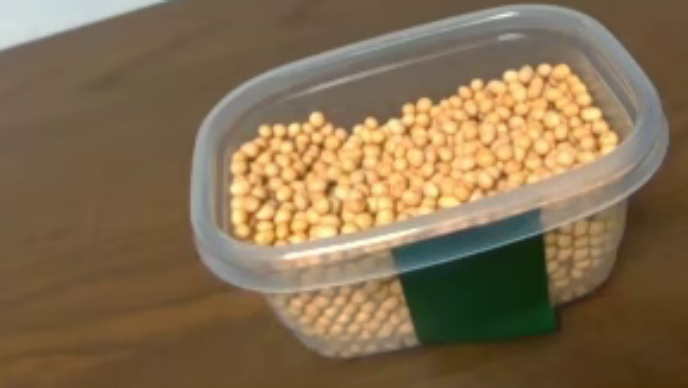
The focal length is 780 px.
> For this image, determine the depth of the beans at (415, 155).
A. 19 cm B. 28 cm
B
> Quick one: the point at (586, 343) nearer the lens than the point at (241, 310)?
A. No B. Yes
B
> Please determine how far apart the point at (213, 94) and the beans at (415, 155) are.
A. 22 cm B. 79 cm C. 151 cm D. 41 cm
A
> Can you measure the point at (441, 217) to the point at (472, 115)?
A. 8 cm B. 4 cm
A
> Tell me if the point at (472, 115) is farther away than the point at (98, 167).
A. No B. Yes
A
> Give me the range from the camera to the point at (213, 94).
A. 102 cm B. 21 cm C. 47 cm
C
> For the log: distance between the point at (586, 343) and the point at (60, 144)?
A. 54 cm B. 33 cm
B
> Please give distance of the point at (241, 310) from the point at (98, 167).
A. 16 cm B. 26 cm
A
